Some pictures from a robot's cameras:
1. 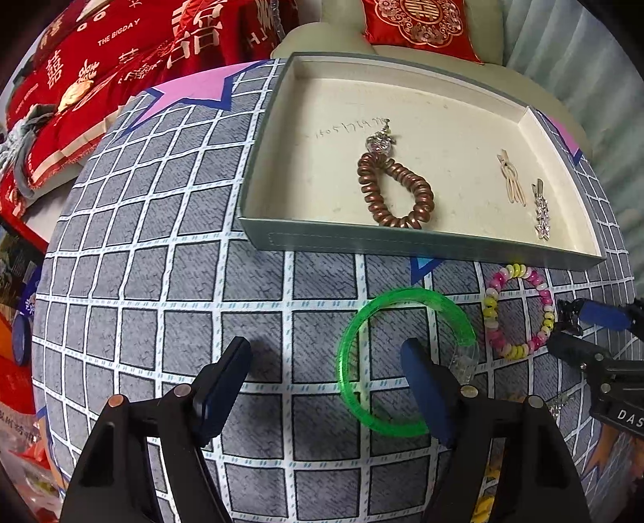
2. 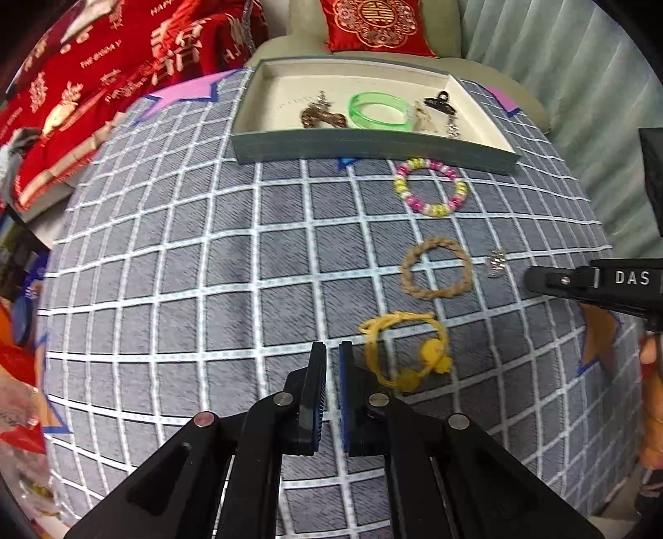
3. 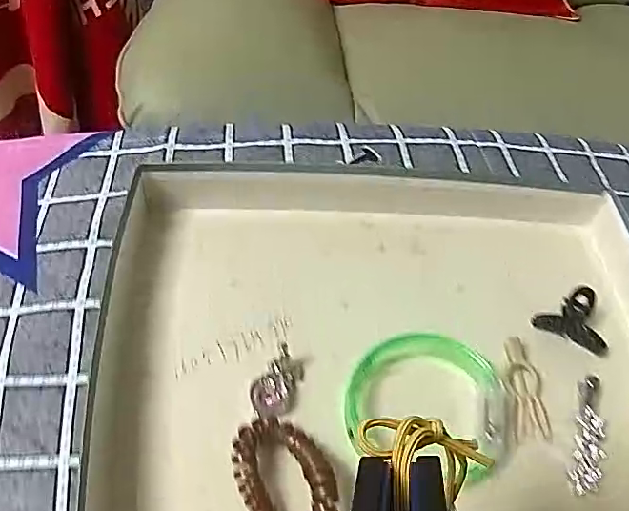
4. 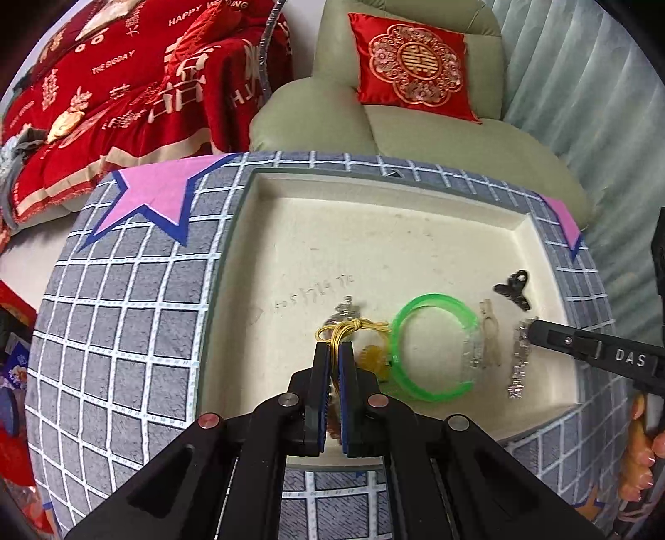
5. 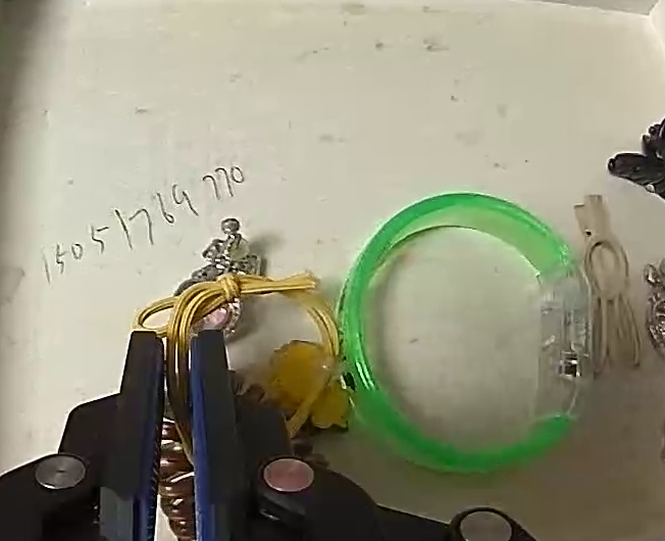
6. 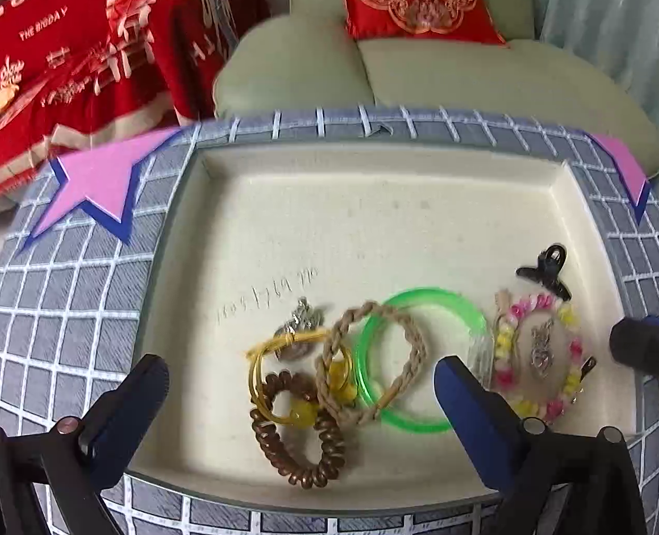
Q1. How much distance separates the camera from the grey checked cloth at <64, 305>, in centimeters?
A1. 18.2 centimeters

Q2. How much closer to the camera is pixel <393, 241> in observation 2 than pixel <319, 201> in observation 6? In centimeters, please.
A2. 3.5 centimeters

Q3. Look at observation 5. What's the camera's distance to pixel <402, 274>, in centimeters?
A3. 18.0 centimeters

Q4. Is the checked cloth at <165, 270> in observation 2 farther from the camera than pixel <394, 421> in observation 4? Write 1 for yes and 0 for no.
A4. 1

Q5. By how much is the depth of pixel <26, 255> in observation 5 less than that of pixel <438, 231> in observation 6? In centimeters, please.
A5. 4.1 centimeters

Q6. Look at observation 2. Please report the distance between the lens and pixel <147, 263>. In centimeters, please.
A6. 16.2 centimeters

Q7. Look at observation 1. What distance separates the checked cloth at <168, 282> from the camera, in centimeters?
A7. 13.3 centimeters

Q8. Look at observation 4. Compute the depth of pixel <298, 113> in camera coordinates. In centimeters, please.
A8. 42.0 centimeters

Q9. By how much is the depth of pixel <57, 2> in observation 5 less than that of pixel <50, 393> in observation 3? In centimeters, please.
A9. 6.5 centimeters

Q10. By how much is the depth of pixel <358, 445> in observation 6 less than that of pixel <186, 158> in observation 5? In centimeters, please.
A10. 3.7 centimeters

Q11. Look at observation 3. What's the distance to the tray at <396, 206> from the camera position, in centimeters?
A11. 34.8 centimeters

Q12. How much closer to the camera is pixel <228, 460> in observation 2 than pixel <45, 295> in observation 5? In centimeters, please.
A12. 9.7 centimeters

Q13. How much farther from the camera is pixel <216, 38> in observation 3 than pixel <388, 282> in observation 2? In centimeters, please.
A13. 43.1 centimeters

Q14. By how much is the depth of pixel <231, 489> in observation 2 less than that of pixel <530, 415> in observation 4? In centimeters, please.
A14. 11.0 centimeters

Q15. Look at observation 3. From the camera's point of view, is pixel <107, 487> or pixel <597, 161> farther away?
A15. Pixel <597, 161>

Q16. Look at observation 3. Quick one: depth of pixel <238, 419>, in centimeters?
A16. 25.6 centimeters

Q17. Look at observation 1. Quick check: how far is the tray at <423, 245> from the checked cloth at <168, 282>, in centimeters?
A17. 14.9 centimeters

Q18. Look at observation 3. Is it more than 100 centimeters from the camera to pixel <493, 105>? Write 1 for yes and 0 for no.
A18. 0

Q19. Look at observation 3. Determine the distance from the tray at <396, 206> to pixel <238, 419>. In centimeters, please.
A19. 16.1 centimeters

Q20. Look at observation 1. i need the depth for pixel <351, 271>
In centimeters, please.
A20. 13.6 centimeters

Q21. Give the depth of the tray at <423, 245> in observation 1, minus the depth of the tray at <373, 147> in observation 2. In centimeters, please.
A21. -7.5 centimeters

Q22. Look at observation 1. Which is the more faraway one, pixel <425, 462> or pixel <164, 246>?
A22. Pixel <164, 246>

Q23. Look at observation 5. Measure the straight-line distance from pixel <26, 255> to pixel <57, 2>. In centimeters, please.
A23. 10.0 centimeters

